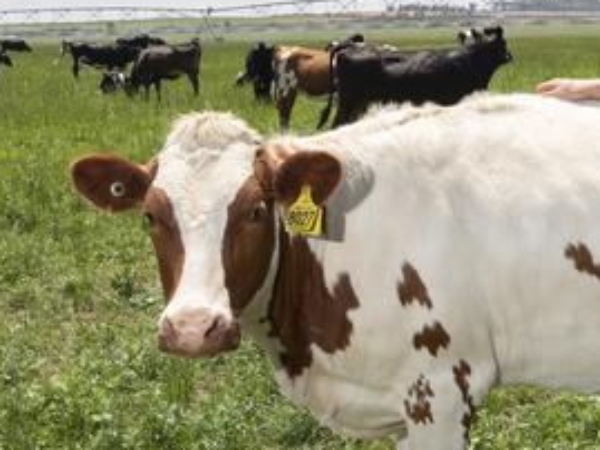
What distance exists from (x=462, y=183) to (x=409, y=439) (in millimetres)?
1082

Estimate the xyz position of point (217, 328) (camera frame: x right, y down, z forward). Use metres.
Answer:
(-0.28, 0.35, 3.41)

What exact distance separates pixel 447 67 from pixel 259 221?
1773cm

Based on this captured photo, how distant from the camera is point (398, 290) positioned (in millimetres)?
3959

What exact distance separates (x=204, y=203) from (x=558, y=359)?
168 centimetres

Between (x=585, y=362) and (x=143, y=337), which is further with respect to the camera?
(x=143, y=337)

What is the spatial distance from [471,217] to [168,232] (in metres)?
1.26

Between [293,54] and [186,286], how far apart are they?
865 inches

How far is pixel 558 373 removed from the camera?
4199mm

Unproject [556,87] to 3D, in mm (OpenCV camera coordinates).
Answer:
(1274, -680, 4725)

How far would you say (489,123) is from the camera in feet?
14.3

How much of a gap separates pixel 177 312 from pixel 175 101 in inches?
1051

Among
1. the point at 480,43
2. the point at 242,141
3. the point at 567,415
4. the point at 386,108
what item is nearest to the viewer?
the point at 242,141

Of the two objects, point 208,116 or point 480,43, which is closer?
point 208,116

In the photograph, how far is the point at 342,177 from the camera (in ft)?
12.8

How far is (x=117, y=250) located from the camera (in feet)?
35.6

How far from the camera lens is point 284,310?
4159 millimetres

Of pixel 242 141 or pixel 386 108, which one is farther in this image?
pixel 386 108

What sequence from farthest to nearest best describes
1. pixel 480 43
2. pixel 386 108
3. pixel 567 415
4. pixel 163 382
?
pixel 480 43
pixel 163 382
pixel 567 415
pixel 386 108

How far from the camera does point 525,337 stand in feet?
13.5

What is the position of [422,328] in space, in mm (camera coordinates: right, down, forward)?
(497, 417, 3939)

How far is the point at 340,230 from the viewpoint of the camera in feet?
13.2

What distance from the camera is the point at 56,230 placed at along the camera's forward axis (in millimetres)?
11982
